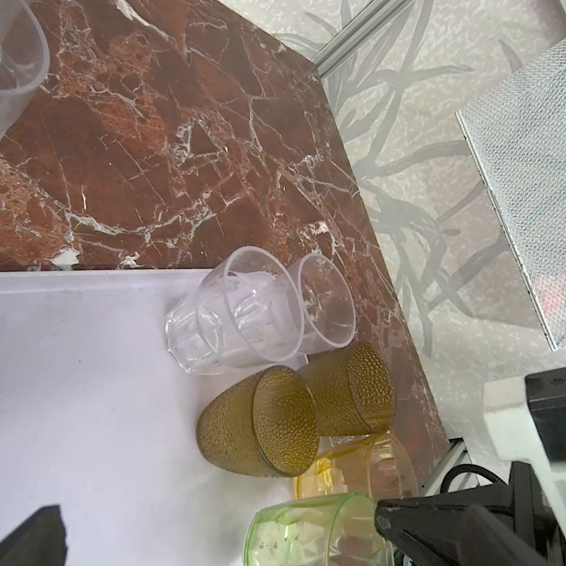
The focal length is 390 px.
Question: Suppose the lens is sharp at the distance of the marble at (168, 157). Is the amber tumbler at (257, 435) blurry from being in front of the focus or behind the focus?
Answer: In front of the focus

Question: Which would a lidar pulse from the camera bounce back from later: the marble or the amber tumbler?
Answer: The marble

Question: Would the marble have to move rightward in the picture to reach its centre?
Answer: Yes

Question: Moving from the marble to the amber tumbler, does the horizontal pixel coordinate increase?
Answer: Yes

Question: With scissors working up from the picture's bottom, which of the amber tumbler or the marble do they reach first?
Answer: The amber tumbler

